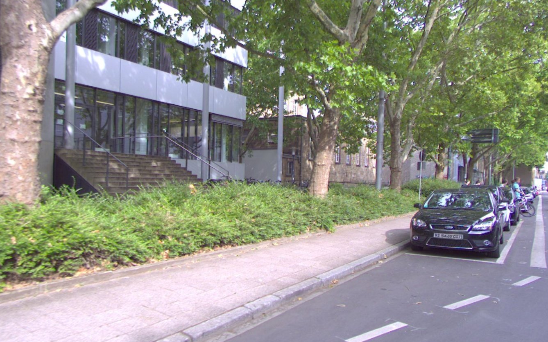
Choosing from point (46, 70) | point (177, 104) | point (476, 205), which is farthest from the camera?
point (177, 104)

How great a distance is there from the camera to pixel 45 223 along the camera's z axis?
469 cm

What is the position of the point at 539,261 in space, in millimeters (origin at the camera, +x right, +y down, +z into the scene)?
(5130, 1712, 8476)

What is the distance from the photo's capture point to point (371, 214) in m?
14.6

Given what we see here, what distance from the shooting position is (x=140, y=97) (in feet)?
73.5

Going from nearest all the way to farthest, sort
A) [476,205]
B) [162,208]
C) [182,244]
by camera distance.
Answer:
[182,244], [162,208], [476,205]

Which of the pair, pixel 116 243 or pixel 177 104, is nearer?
pixel 116 243

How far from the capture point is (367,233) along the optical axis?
1112cm

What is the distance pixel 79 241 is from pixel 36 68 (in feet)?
7.02

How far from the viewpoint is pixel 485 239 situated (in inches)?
342

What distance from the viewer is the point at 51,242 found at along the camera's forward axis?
4542 mm

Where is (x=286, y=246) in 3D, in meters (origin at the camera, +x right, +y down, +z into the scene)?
(0.25, 1.52, 8.51)

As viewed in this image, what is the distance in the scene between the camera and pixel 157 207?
7162mm

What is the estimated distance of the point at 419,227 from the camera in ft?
30.6

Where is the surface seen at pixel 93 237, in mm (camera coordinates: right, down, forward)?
(-2380, 849, 5136)

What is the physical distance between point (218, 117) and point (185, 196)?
19.1m

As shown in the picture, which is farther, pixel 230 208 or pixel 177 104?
pixel 177 104

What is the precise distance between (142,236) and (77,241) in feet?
5.17

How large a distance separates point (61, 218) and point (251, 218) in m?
4.37

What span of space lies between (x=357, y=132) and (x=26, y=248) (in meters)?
42.3

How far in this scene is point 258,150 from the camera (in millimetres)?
39920

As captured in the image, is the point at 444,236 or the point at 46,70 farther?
the point at 444,236

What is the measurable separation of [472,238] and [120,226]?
272 inches
